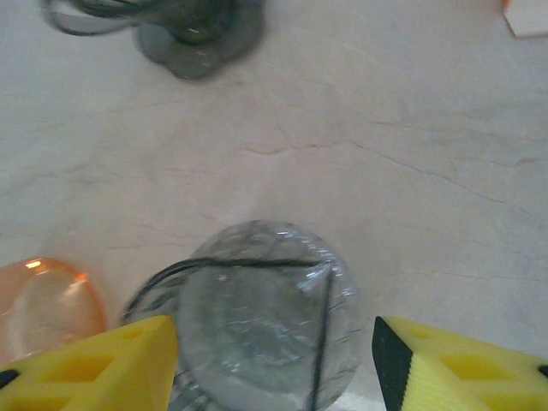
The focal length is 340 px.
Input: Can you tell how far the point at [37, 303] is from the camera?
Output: 24.6 cm
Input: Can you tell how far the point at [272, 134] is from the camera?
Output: 21.6 cm
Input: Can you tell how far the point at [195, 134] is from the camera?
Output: 22.9 cm
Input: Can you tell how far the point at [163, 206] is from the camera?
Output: 23.0 cm
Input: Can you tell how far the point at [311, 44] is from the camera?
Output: 21.6 cm
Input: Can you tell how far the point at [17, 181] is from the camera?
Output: 26.1 cm
